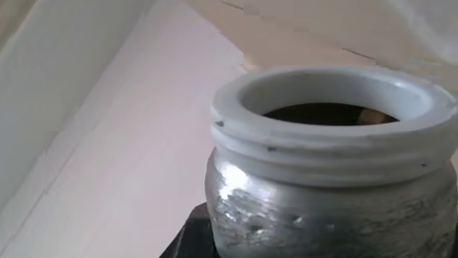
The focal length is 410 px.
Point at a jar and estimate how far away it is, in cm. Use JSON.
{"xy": [334, 217], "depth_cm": 5.7}
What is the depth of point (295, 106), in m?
0.074
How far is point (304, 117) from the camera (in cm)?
7.5
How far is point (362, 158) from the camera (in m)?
0.054
